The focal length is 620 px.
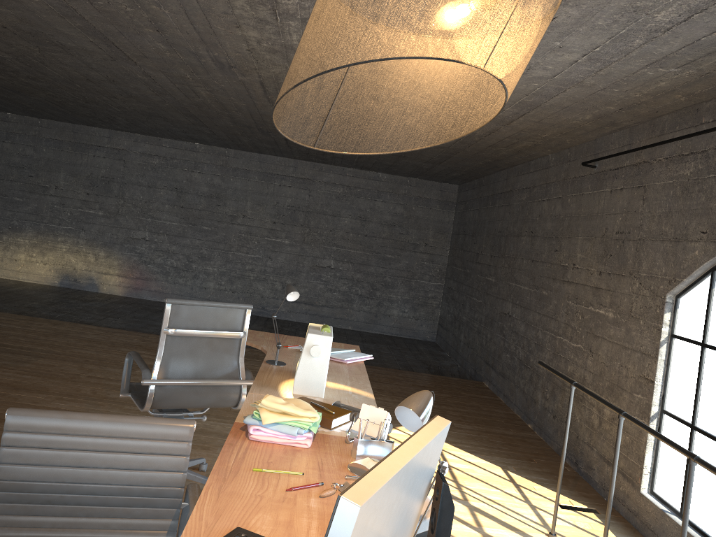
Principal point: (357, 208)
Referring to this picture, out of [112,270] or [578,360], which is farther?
[112,270]

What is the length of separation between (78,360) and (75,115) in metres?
4.55

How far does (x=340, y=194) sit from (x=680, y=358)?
65.8 ft

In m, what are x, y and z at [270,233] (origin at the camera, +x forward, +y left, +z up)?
(10.00, 1.41, -0.40)

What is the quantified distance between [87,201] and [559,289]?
762 centimetres

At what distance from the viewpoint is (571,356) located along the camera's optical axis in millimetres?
4838

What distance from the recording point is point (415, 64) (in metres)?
1.23

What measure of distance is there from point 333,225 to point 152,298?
3.11 metres

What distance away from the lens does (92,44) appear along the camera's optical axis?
14.6 feet

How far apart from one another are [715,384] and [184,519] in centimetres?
2018

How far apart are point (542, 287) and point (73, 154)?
25.3 ft

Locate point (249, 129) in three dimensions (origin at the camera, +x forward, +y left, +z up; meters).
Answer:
(7.46, 1.31, 0.96)

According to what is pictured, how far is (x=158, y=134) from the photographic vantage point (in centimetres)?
955

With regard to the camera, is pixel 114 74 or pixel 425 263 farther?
pixel 425 263

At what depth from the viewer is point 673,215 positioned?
3.72m

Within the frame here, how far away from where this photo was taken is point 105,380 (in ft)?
16.1

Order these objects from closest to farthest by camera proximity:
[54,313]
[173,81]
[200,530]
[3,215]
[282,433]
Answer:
1. [200,530]
2. [282,433]
3. [173,81]
4. [54,313]
5. [3,215]

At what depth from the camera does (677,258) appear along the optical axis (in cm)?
362

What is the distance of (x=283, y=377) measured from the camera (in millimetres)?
2884

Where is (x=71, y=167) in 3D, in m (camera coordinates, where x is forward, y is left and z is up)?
(9.86, 4.58, 0.66)

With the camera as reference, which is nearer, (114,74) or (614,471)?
(614,471)

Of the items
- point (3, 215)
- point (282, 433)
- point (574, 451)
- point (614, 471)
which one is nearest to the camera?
point (282, 433)

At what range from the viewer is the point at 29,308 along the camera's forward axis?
7.68 m
